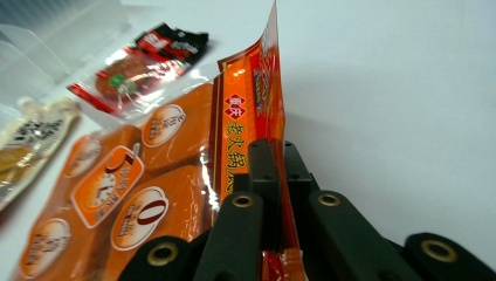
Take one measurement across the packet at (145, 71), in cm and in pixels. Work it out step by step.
True span: about 14.9 cm
Edge pixels: (96, 108), (197, 33)
Apparent span = sqrt((197 - 96)^2 + (108 - 33)^2) = 126 px
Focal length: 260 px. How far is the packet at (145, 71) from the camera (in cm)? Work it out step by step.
Depth = focal length * true span / apparent span = 260 * 14.9 / 126 = 30.7 cm
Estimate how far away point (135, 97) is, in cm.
26.8
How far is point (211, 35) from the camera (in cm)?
32.7
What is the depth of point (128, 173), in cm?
19.4
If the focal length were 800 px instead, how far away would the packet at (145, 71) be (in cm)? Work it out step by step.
Depth = focal length * true span / apparent span = 800 * 14.9 / 126 = 94.6 cm
